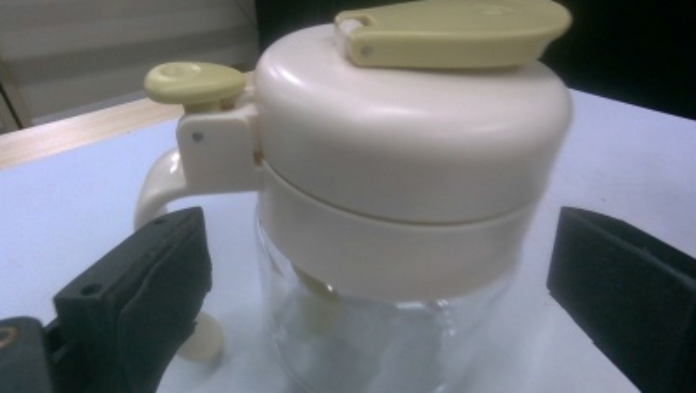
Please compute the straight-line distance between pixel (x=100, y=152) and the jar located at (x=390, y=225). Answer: 25 centimeters
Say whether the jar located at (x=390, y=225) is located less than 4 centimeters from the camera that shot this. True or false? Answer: False
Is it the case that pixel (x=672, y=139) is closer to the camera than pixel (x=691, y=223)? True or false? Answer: False
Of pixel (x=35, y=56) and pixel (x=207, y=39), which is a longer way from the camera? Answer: Pixel (x=207, y=39)
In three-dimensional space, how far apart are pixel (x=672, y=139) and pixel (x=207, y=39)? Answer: 151 centimeters
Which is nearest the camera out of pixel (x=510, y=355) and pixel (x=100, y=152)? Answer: Pixel (x=510, y=355)
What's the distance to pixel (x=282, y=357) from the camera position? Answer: 14 centimeters
